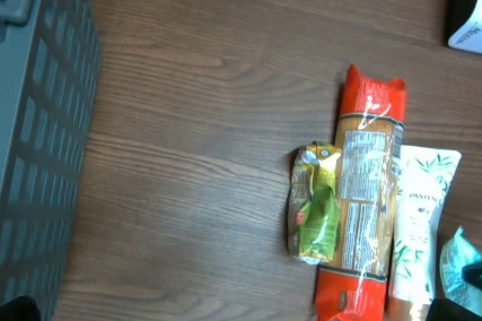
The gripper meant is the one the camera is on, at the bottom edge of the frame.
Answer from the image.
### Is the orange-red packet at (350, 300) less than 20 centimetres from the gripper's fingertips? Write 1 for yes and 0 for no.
0

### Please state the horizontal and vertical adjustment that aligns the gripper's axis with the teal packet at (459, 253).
Right 26.3 centimetres; down 17.6 centimetres.

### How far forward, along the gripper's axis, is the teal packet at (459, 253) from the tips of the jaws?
Approximately 26.6 centimetres.

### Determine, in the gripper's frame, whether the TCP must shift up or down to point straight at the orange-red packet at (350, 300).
Down.

